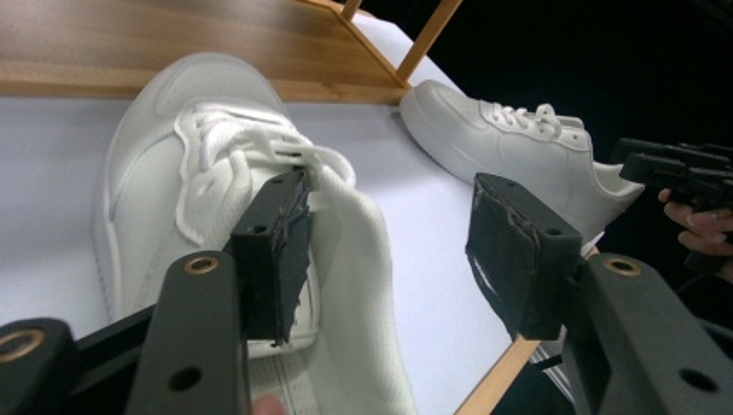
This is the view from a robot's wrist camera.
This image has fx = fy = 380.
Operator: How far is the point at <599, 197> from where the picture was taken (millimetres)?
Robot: 388
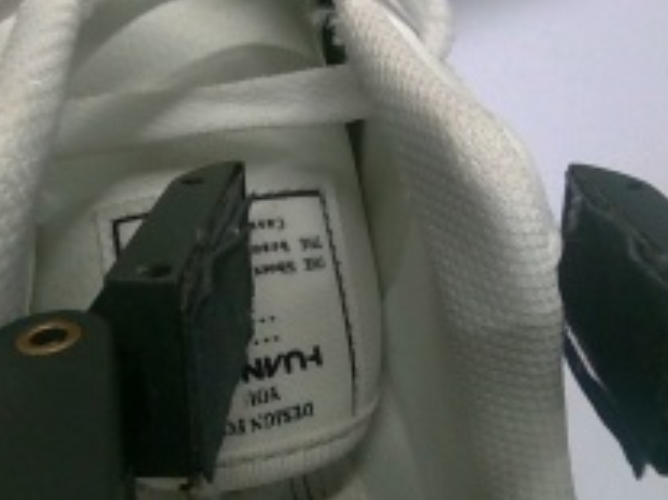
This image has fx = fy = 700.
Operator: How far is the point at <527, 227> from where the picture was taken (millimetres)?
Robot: 76
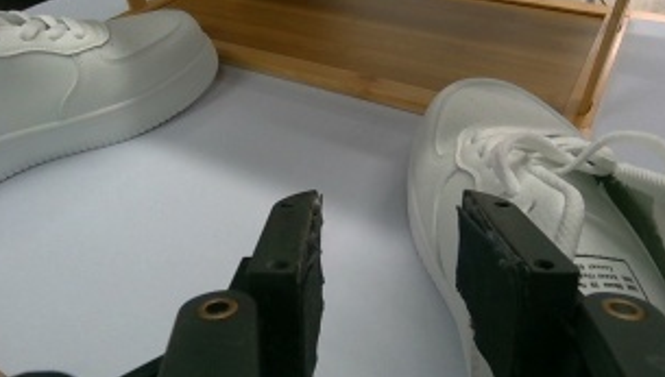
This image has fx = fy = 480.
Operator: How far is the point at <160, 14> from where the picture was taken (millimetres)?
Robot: 369
